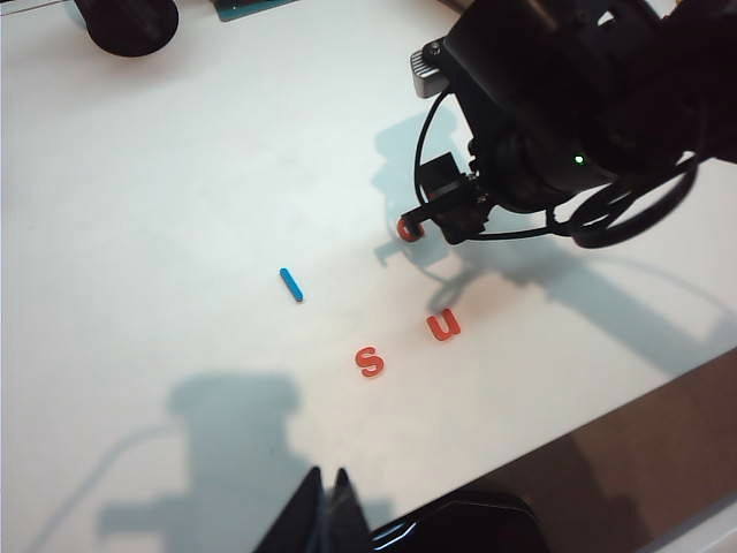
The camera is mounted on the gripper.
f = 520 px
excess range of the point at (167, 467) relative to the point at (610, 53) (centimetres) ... 18
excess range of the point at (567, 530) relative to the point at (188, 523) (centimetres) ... 69
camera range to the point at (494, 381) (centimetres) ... 43
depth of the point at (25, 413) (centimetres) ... 39
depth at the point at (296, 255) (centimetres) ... 45
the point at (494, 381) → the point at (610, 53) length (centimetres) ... 28
